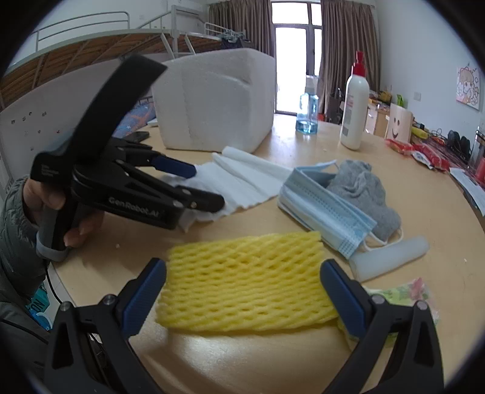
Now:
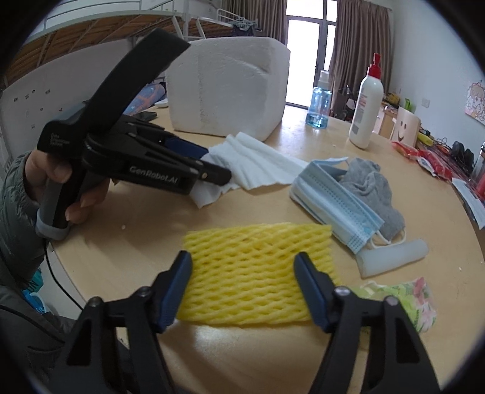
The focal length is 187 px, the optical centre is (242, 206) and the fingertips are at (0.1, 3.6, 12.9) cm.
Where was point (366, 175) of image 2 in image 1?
[356, 176]
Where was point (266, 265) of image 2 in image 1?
[254, 277]
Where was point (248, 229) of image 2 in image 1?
[235, 244]
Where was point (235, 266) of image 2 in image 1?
[222, 281]
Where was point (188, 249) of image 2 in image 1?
[173, 261]
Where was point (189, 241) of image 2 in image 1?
[175, 254]
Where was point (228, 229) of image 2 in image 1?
[215, 243]
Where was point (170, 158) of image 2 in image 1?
[152, 188]
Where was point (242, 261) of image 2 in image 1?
[230, 276]
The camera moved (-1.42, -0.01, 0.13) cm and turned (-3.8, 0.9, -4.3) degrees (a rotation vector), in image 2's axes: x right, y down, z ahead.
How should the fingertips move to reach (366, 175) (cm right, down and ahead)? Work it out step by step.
Same point in image 1: (356, 176)
Lens distortion: too large to triangulate
Depth by eye ≈ 17.9 cm
Right of the camera ≈ 14.3 cm
Down from the camera ≈ -3.6 cm
Offset = (right, down, depth) − fingertips = (14.3, -3.6, 17.9) − (0.1, 3.6, 12.9) = (14.2, -7.2, 5.0) cm
Between the fingers? no
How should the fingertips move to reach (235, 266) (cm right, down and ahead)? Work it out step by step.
Same point in image 1: (222, 281)
Lens distortion: too large to triangulate
Depth by eye ≈ 11.4 cm
Right of the camera = (x − centre x) × depth ÷ focal length = (235 − 242) × 11.4 ÷ 187 = -0.4 cm
Down from the camera = (y − centre y) × depth ÷ focal length = (266 − 206) × 11.4 ÷ 187 = 3.7 cm
Offset = (right, down, depth) − fingertips = (-0.4, 3.7, 11.4) − (0.1, 3.6, 12.9) = (-0.5, 0.1, -1.5) cm
Between the fingers? yes
